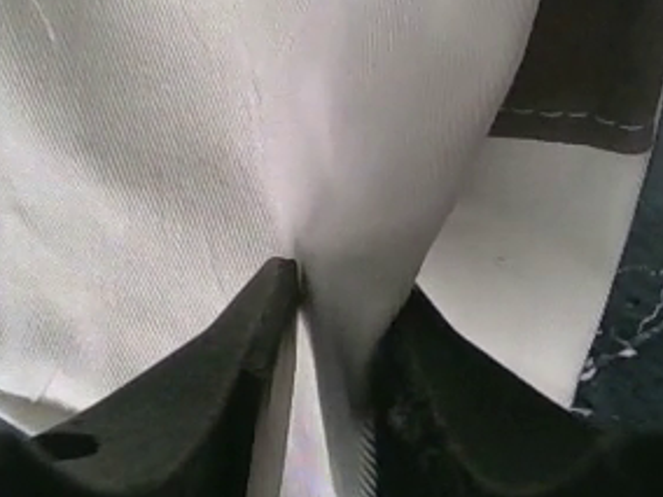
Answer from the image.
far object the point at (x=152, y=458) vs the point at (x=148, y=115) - The point at (x=148, y=115).
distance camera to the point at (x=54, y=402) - 20.5 cm.
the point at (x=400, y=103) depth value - 11.7 cm.
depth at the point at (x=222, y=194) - 15.8 cm.
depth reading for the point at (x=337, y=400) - 12.8 cm.
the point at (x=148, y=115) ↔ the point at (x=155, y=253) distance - 2.7 cm.
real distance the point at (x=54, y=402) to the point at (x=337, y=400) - 10.0 cm.
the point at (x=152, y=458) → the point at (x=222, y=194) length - 9.0 cm.
